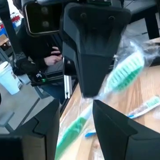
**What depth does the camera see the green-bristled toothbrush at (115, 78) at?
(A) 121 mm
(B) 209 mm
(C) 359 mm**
A

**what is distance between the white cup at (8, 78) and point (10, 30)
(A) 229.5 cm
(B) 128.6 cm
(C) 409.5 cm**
A

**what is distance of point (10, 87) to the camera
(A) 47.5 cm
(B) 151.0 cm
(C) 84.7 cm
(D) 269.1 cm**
D

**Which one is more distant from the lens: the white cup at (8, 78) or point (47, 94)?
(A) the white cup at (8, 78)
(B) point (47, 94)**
A

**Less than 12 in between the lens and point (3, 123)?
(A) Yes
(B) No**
B

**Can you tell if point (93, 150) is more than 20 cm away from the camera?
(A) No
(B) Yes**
B

